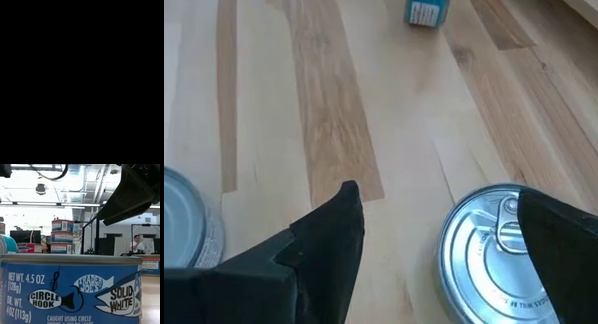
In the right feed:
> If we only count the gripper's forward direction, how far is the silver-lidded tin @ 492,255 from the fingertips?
0.042 m
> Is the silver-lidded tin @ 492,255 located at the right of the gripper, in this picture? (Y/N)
Y
